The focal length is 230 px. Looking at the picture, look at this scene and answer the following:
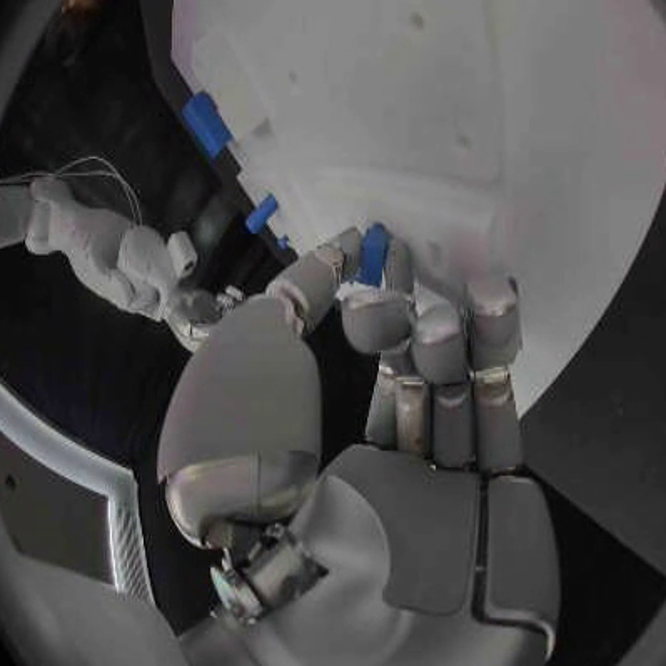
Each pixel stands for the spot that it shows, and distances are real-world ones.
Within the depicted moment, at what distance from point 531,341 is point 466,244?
0.061 meters

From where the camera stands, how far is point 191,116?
17.5 centimetres

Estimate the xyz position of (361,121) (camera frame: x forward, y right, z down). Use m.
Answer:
(0.077, 0.010, -0.069)

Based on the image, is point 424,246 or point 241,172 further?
point 241,172

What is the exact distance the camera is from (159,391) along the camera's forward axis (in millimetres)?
1258

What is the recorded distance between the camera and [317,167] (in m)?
0.136

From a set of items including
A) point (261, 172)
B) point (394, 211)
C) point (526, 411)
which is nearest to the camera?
point (394, 211)

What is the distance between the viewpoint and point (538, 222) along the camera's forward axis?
54mm

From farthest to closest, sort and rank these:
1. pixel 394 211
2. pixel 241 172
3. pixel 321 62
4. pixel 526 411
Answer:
pixel 241 172, pixel 526 411, pixel 394 211, pixel 321 62

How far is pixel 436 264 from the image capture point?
10.9cm

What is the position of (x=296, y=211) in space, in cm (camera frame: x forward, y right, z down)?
(20.9, -3.7, -9.3)

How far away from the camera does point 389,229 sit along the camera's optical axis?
0.121m

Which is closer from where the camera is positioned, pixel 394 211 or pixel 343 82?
pixel 343 82

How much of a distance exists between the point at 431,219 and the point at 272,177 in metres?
0.158

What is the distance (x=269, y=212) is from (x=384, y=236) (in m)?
0.146

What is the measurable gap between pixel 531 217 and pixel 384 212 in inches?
2.89

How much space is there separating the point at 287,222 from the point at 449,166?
0.209 meters

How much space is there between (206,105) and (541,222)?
0.291 m

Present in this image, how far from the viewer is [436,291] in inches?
5.01

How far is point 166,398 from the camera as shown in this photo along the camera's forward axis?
1.289 meters

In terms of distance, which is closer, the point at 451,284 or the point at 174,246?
the point at 451,284

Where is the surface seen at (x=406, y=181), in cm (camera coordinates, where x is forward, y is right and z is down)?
(9.2, 3.3, -5.5)

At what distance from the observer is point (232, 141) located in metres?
0.228
